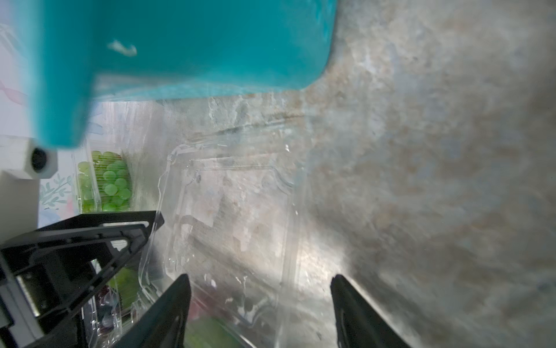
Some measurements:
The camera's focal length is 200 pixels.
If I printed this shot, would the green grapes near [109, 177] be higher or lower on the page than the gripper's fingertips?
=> The green grapes near [109, 177] is higher in the shot.
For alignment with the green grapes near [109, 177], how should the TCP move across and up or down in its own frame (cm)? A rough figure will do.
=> Move 29 centimeters to the left and 8 centimeters down.
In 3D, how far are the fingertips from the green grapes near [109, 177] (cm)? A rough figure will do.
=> Looks like 40 centimeters.
